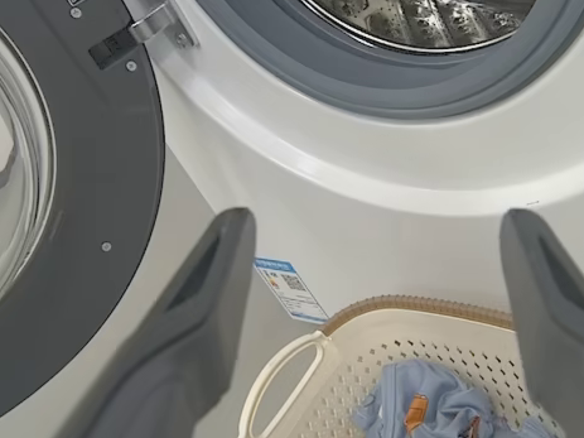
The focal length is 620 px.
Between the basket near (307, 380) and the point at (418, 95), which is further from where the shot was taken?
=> the basket near (307, 380)
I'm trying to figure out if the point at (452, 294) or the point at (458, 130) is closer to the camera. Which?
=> the point at (458, 130)
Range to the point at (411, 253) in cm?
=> 51.4 cm
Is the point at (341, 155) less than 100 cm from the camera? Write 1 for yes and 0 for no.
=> 1
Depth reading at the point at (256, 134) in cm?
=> 51.7 cm
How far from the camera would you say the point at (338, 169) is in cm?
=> 50.0 cm
